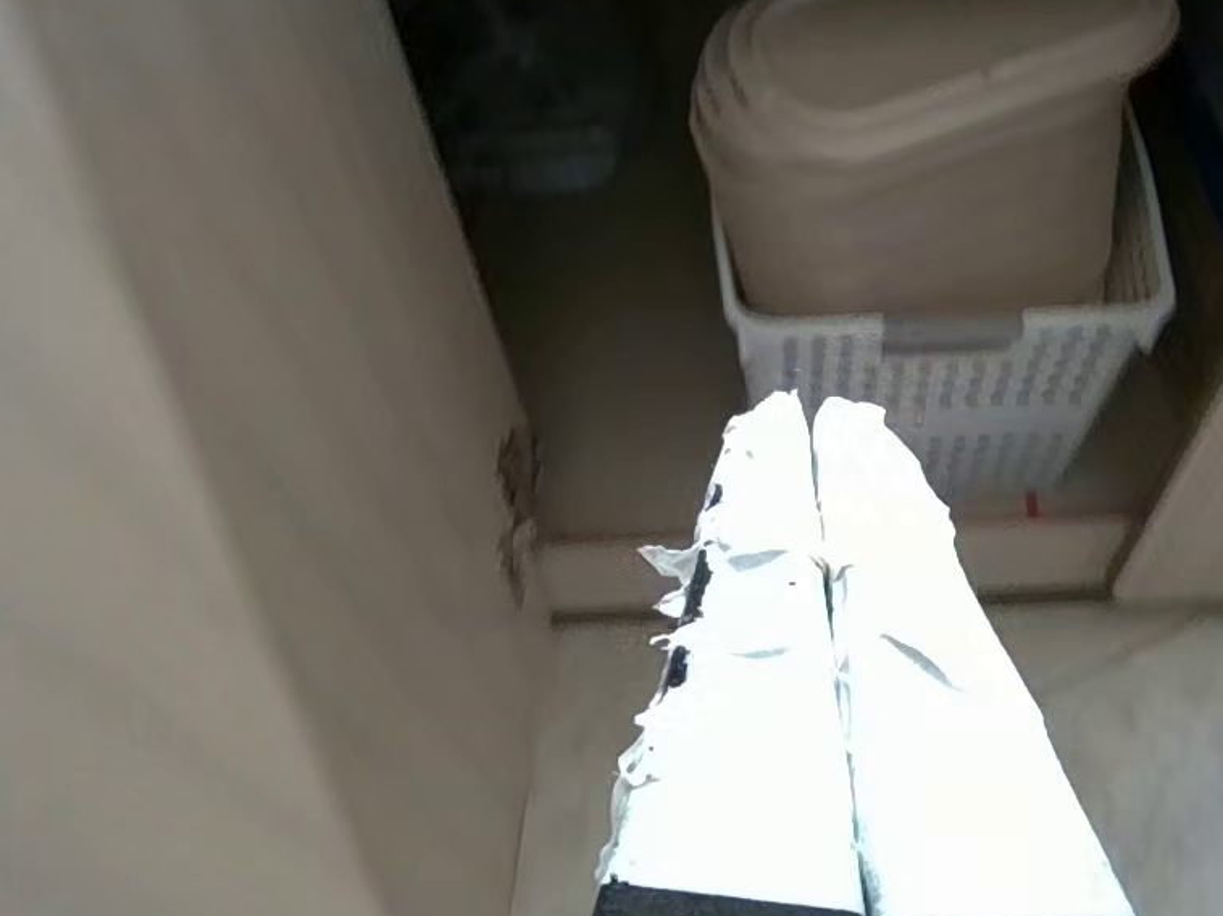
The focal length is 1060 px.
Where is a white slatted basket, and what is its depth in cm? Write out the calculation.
Position in the image: (988, 384)
Edges: (747, 382), (1172, 283)
Apparent span = sqrt((1172 - 747)**2 + (382 - 283)**2) = 436 px
Real span ~ 25.1 cm
Distance = focal length * real span / apparent span = 1060 * 25.1 / 436 = 61.0 cm
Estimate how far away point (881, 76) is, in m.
0.519
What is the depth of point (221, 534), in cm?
33.5
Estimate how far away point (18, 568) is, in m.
0.256
